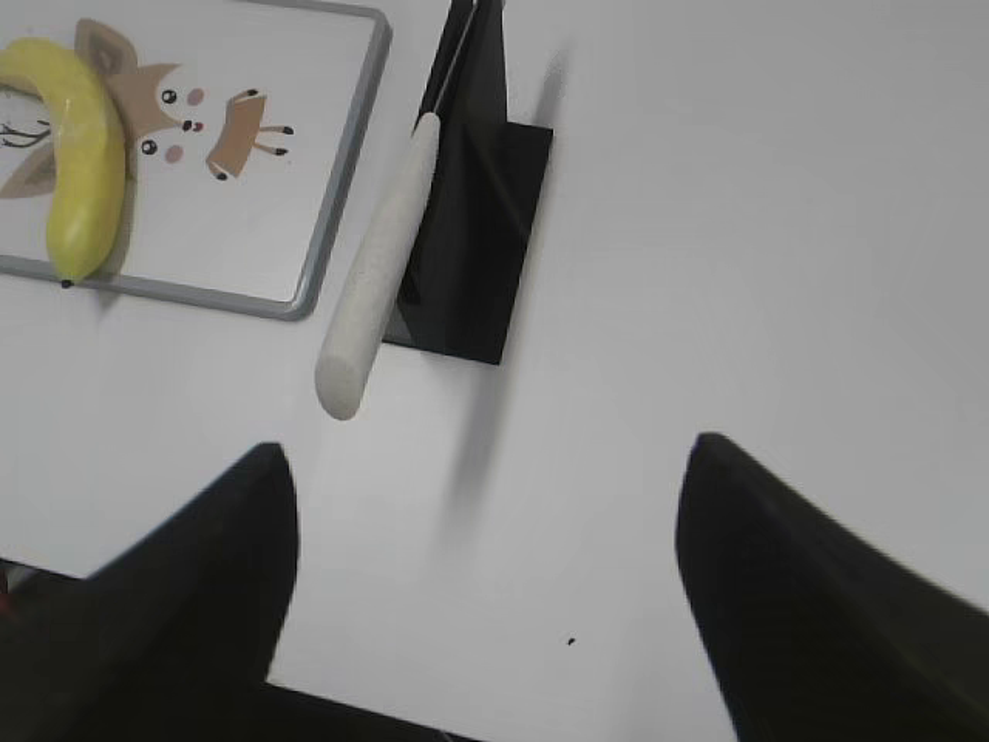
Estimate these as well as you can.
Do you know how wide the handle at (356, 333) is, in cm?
Probably around 1.9 cm.
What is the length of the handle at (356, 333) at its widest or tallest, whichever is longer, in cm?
That's around 13.2 cm.
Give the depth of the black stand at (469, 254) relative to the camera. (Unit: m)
0.413 m or so.
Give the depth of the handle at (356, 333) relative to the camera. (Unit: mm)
I'd estimate 276 mm.
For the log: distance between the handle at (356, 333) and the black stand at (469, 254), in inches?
Roughly 5.8 in.
